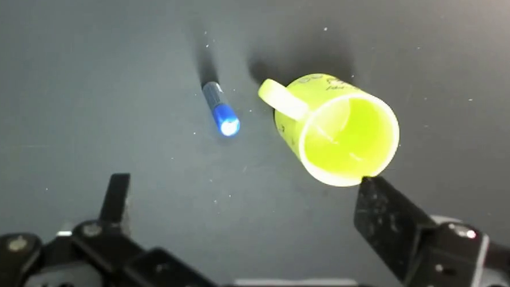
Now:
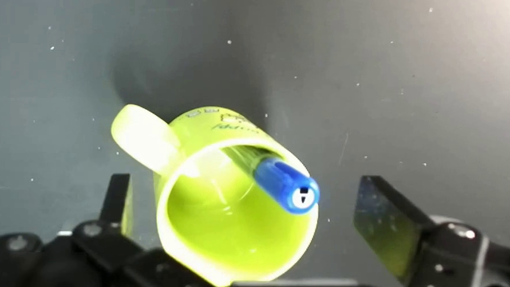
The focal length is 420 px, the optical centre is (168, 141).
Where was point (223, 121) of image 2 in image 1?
[331, 84]
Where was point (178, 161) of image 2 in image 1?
[307, 116]
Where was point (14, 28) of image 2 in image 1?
[183, 36]
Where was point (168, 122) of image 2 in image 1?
[284, 87]
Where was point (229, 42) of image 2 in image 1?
[325, 28]
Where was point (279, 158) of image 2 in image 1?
[372, 105]
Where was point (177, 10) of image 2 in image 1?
[290, 11]
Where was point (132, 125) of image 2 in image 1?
[276, 92]
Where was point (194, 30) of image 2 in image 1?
[301, 24]
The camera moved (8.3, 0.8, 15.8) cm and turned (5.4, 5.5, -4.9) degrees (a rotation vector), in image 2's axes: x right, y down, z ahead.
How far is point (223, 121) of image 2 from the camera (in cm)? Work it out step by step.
In image 1: (331, 84)
Lens distortion: small
Corrected for the turn = (331, 84) rotated by (-5.4, -5.5, 4.9) degrees = (288, 137)
Parallax in x = 288 − 223 = 65 px
Pixels from centre = 288 − 168 = 120 px
Depth = (focal length × move right − pixels from centre × move ahead) ÷ parallax = (420 × 8.3 − 120 × 15.8) ÷ 65 = (3486 − 1896) ÷ 65 = 1590 ÷ 65 = 24.5 cm
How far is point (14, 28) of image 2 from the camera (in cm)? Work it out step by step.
In image 1: (183, 36)
Lens distortion: small
Corrected for the turn = (183, 36) rotated by (-5.4, -5.5, 4.9) degrees = (150, 77)
Parallax in x = 150 − 14 = 136 px
Pixels from centre = 150 − 168 = -18 px
Depth = (focal length × move right − pixels from centre × move ahead) ÷ parallax = (420 × 8.3 − (-18) × 15.8) ÷ 136 = (3486 − (-284.4)) ÷ 136 = 3770.4 ÷ 136 = 27.7 cm
